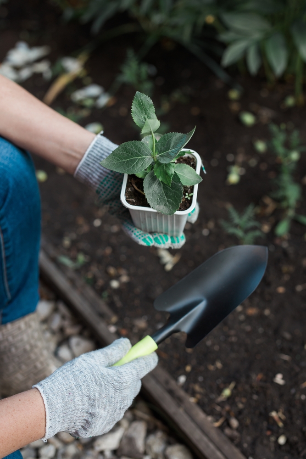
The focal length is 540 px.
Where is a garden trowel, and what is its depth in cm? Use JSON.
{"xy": [205, 296], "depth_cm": 78.5}
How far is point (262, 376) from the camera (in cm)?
87.1
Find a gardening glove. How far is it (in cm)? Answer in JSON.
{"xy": [112, 194], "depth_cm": 75.5}
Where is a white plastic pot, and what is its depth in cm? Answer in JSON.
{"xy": [158, 218], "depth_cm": 68.8}
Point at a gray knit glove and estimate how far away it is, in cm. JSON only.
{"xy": [92, 391], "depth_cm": 66.0}
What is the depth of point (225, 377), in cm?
87.7
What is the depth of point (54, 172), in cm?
117.0
